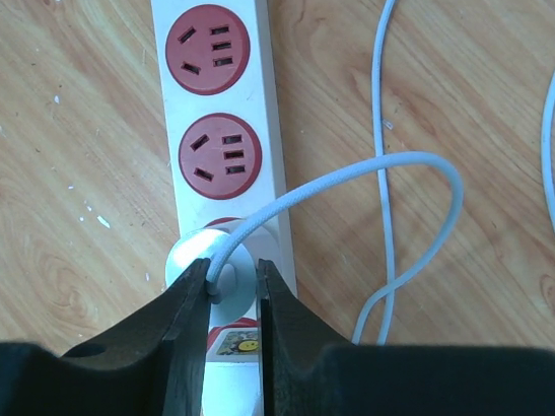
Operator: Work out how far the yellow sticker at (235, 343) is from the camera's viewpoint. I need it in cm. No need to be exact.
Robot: Roughly 17 cm
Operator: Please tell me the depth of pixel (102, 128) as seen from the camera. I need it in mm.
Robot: Roughly 225 mm
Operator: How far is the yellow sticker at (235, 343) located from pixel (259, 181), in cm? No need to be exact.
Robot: Roughly 7 cm
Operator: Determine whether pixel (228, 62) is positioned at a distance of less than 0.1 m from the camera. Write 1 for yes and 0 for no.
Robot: 0
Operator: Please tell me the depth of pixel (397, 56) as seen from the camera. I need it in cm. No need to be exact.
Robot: Roughly 20 cm
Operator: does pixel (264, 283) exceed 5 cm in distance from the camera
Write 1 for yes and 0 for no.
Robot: 1
